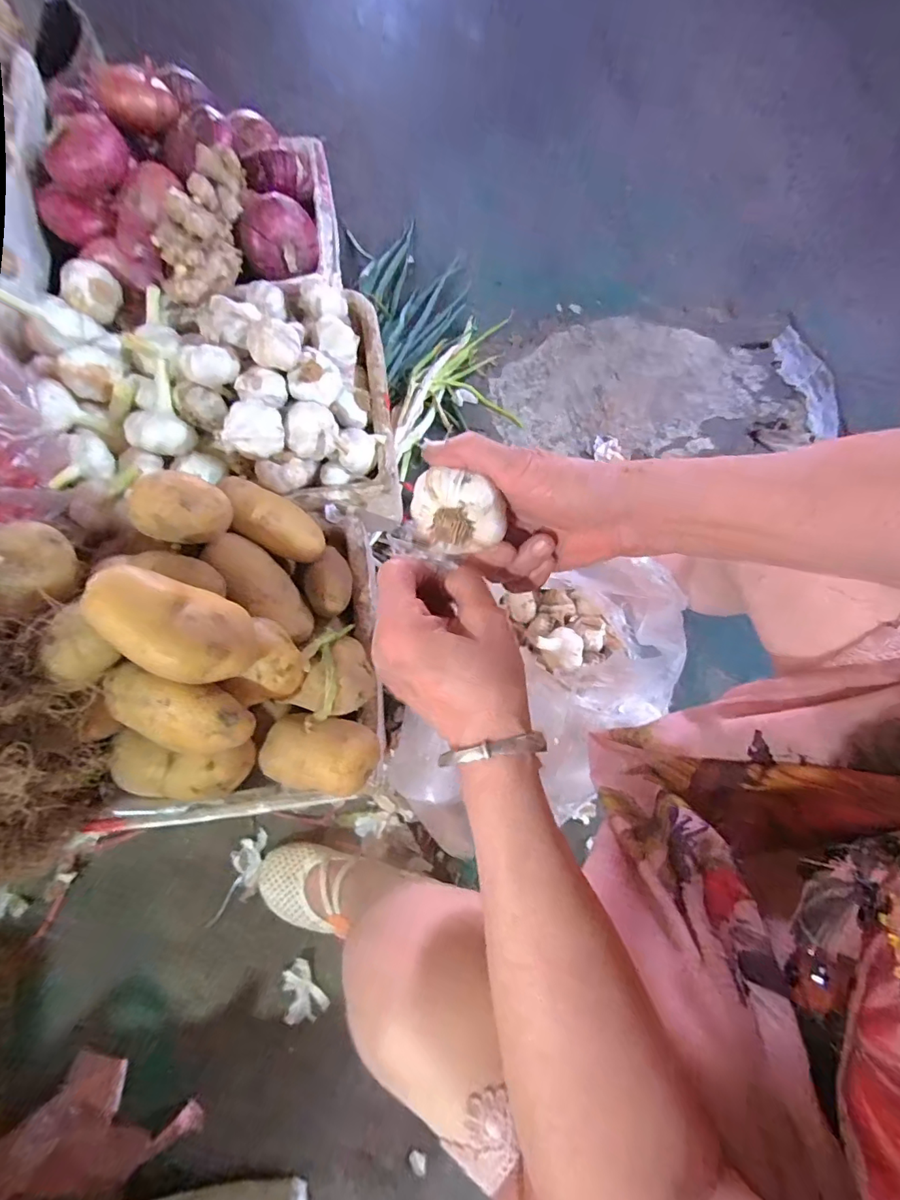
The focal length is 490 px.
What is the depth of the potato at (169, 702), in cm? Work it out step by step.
Endpoints: (103, 695), (253, 733)
Physical size ≈ 12.6 cm
Size in pixels = √((253 − 103)² + (733 − 695)²) = 155 px
Distance = focal length × physical size ÷ size in pixels = 490 × 12.6 ÷ 155 = 39.8 cm
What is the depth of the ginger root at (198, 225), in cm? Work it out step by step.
Endpoints: (199, 145), (194, 306)
Physical size ≈ 19.2 cm
Size in pixels = √((199 − 194)² + (306 − 145)²) = 161 px
Distance = focal length × physical size ÷ size in pixels = 490 × 19.2 ÷ 161 = 58.4 cm
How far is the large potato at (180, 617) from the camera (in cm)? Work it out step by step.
Endpoints: (81, 596), (257, 660)
Physical size ≈ 14.7 cm
Size in pixels = √((257 − 81)² + (660 − 596)²) = 187 px
Distance = focal length × physical size ÷ size in pixels = 490 × 14.7 ÷ 187 = 38.5 cm
